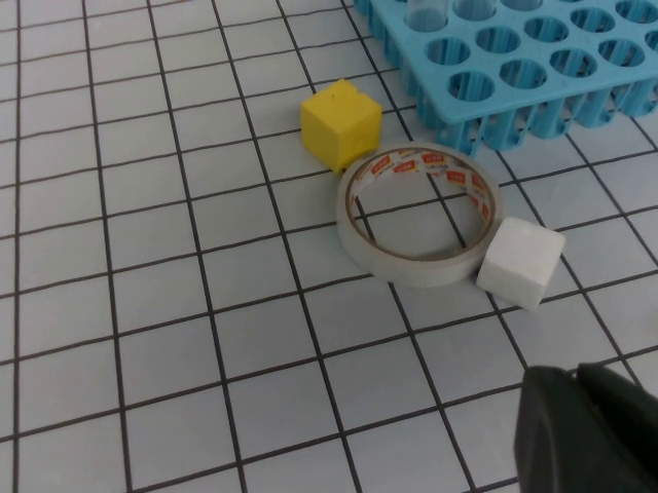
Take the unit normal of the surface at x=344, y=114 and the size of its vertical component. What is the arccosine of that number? Roughly 1 deg.
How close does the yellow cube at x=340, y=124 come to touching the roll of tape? Roughly 0.9 centimetres.
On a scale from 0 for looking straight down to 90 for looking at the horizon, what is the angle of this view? Roughly 38 deg.
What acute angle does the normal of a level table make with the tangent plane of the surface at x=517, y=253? Roughly 86 deg.
